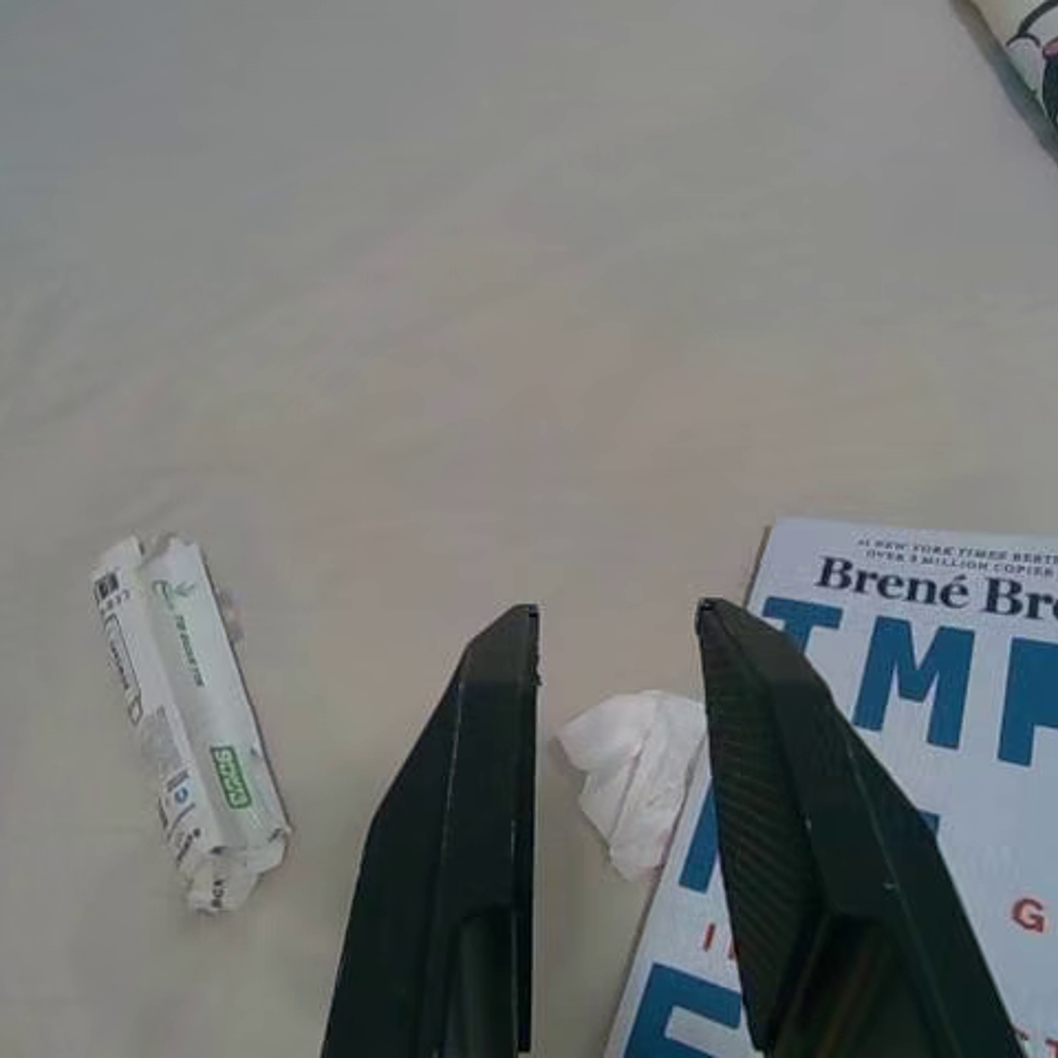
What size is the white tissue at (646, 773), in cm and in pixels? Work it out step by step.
Actual size ≈ 4.4 cm
Edges: (621, 695), (669, 841)
Size in pixels = √((669 - 621)² + (841 - 695)²) = 154 px
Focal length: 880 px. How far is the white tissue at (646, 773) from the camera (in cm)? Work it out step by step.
Depth = focal length · actual size / size in pixels = 880 · 4.4 / 154 = 25.1 cm
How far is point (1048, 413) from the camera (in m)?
0.33
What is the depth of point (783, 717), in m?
0.08
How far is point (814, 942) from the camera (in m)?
0.07
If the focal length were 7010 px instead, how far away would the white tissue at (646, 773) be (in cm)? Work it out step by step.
Depth = focal length · actual size / size in pixels = 7010 · 4.4 / 154 = 200.3 cm
